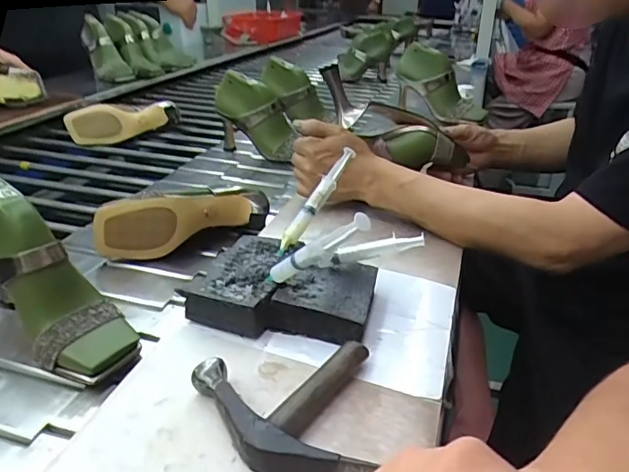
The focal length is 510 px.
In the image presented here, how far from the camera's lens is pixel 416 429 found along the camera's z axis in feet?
1.25

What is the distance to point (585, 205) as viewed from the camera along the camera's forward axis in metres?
0.55

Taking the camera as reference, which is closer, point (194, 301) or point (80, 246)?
point (194, 301)

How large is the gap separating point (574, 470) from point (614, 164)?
448 millimetres

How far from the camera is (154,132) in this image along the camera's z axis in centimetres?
121.9

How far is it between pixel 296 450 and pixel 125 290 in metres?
0.43

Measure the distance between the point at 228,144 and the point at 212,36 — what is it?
1560mm

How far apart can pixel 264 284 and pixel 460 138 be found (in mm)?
425

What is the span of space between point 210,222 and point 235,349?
0.30 metres

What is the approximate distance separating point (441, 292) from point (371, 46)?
1613 millimetres

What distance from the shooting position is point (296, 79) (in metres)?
1.15

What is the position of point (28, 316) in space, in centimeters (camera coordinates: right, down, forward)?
(-27.6, 7.8, 51.9)

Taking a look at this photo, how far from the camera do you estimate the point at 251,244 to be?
559mm

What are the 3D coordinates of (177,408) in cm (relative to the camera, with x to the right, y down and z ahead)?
(-10.3, 13.1, 39.8)

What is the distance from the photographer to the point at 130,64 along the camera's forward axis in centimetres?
161.3

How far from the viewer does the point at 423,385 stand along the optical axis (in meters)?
0.42

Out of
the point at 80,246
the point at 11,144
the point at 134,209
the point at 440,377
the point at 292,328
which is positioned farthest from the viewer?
the point at 11,144

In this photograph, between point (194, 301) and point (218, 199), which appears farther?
point (218, 199)

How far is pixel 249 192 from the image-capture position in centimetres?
75.8

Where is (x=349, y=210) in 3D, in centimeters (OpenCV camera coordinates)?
(4.8, -3.5, 70.4)

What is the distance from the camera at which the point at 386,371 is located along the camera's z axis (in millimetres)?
427

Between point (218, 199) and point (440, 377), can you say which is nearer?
point (440, 377)

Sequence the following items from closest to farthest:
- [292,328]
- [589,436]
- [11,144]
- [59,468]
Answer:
[589,436], [59,468], [292,328], [11,144]
